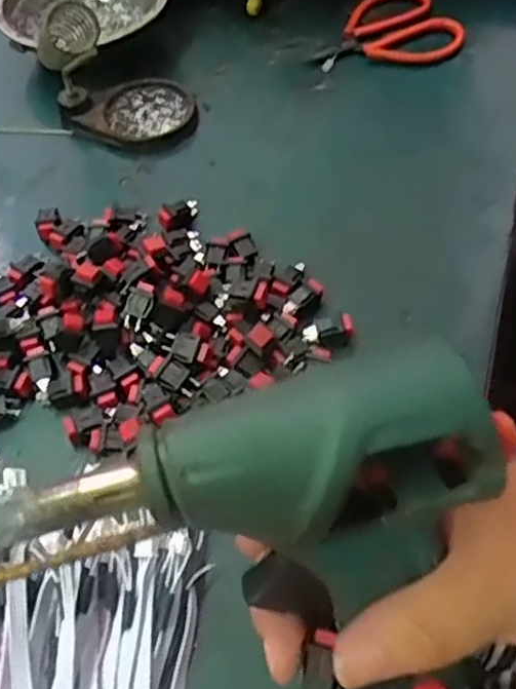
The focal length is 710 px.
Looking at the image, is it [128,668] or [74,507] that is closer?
[74,507]

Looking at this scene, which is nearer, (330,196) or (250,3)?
(330,196)

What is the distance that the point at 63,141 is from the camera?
47.8 centimetres

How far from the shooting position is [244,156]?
459 millimetres

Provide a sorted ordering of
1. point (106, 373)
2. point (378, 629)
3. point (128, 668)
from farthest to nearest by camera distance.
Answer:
1. point (106, 373)
2. point (128, 668)
3. point (378, 629)

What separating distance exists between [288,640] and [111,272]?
0.748ft

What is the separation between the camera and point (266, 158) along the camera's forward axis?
453 mm

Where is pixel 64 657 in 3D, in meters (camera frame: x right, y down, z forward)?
(-0.076, 0.122, 0.280)

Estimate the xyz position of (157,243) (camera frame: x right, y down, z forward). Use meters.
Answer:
(-0.056, -0.056, 0.389)

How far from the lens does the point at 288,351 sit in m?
0.363

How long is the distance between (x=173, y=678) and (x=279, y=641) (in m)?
0.096

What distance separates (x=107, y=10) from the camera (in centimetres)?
53.0

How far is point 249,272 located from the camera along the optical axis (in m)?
0.394

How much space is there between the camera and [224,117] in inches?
18.85

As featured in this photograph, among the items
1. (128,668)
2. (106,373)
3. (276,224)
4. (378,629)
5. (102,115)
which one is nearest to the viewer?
(378,629)

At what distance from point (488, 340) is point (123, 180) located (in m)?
0.244

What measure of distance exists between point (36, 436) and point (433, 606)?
226mm

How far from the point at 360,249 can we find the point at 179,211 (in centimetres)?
11.0

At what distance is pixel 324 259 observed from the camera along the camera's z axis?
403 mm

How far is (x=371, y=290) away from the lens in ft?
1.294

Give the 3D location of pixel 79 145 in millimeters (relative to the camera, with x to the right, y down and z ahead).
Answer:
(-121, -135, 474)

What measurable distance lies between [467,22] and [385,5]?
0.201 ft

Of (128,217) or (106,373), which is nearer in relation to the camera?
(106,373)
